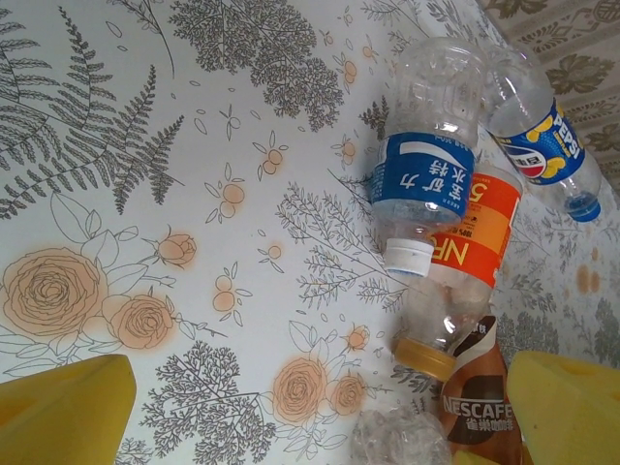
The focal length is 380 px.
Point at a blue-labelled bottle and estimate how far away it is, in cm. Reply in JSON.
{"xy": [424, 169], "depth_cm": 23.6}
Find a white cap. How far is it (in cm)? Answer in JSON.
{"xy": [405, 256], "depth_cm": 24.4}
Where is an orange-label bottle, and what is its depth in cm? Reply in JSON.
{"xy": [472, 247], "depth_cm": 26.1}
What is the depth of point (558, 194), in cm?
39.2
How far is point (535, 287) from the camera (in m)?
0.419
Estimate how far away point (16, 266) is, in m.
0.160
